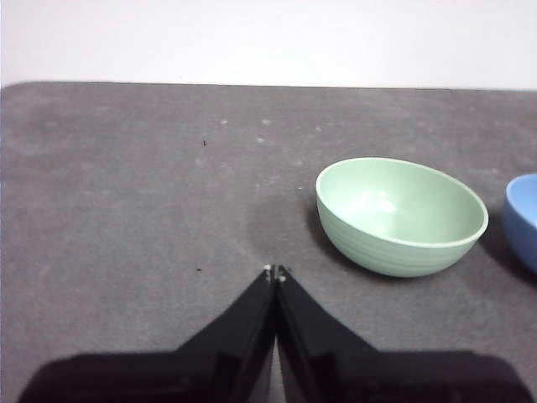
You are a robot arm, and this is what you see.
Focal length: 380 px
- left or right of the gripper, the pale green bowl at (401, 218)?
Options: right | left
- right
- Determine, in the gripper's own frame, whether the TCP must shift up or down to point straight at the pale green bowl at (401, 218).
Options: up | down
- down
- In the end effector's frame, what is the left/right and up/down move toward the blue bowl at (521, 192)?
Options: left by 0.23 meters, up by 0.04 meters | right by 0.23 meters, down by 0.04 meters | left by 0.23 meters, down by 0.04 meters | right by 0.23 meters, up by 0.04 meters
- right by 0.23 meters, down by 0.04 meters
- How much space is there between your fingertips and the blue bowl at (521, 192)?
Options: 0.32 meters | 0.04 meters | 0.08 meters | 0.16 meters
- 0.32 meters
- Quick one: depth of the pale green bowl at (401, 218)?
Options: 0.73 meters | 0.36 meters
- 0.36 meters
